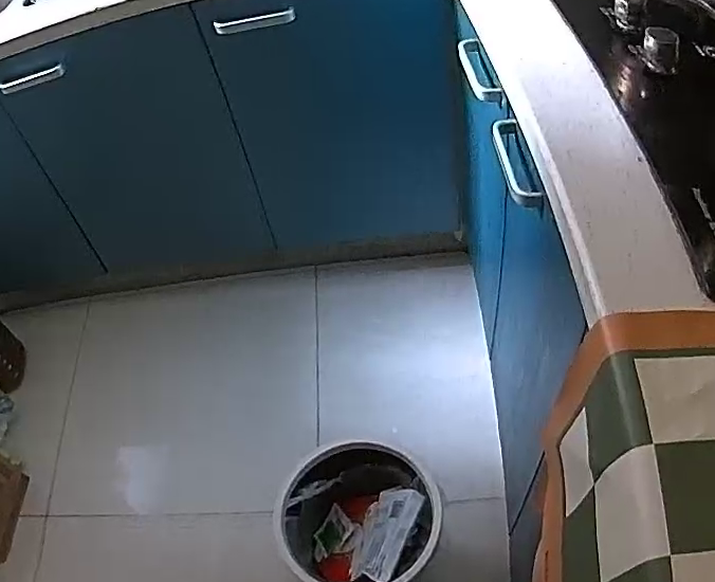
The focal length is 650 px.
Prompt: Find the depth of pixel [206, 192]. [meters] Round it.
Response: 1.28 m.

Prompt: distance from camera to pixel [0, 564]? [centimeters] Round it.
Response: 111 cm.

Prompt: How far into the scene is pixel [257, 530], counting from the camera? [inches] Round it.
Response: 45 in.

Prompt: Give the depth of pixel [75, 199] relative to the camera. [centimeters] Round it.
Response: 125 cm.

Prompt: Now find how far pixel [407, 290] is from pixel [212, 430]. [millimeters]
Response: 516 mm.

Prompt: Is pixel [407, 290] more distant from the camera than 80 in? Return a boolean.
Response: False

